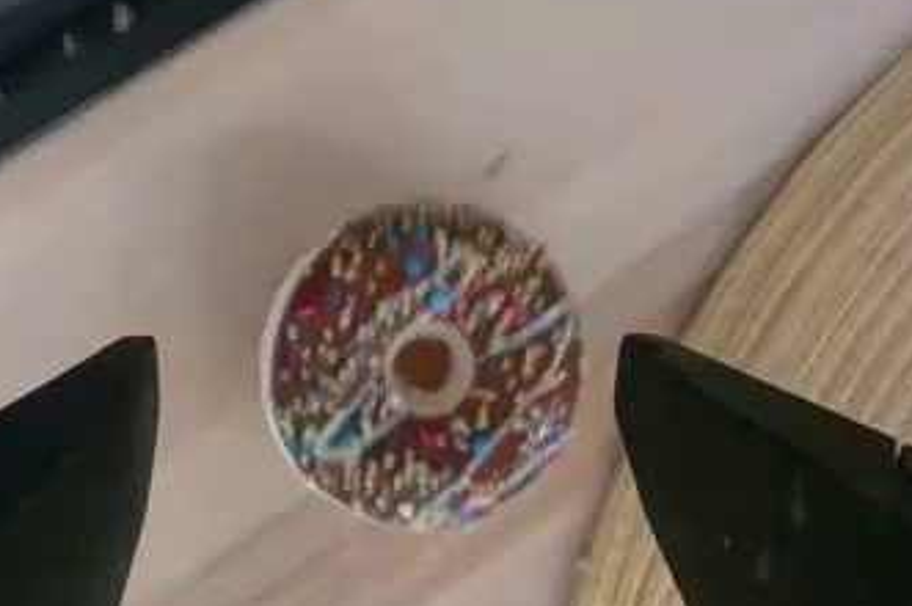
- Where does the mini brown sprinkled donut at (x=422, y=356) sit laterally compared with the fingertips?
- Right 3 millimetres.
- how far till the fingertips are even with the mini brown sprinkled donut at (x=422, y=356)
- 19 millimetres.
